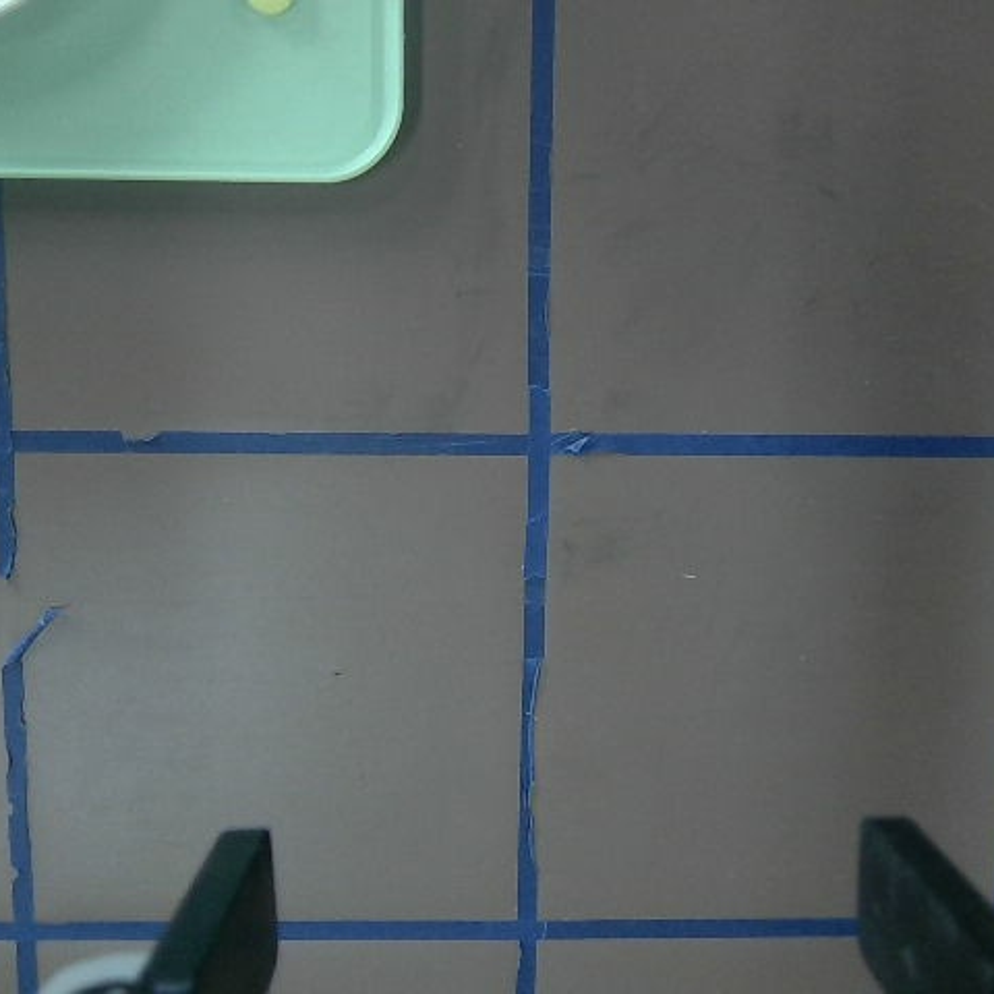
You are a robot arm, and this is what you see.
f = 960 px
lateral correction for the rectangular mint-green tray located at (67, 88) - Left.
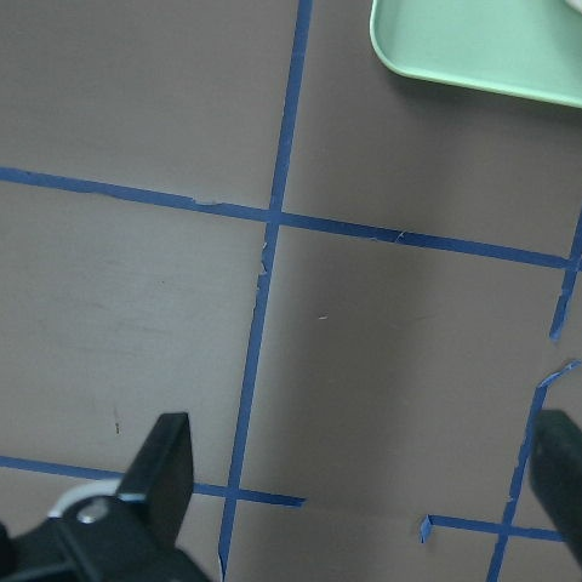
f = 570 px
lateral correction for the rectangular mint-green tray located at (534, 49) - Right.
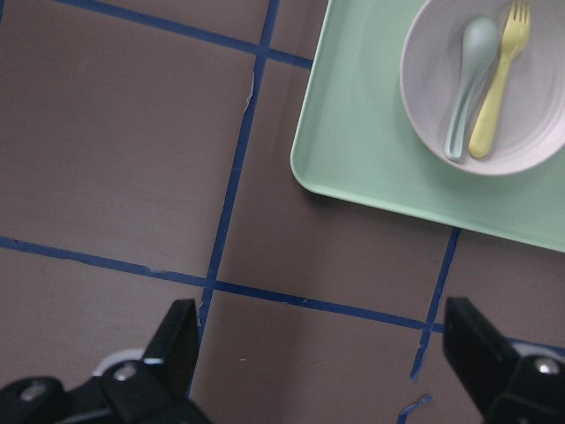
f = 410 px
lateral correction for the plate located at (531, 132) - Right.
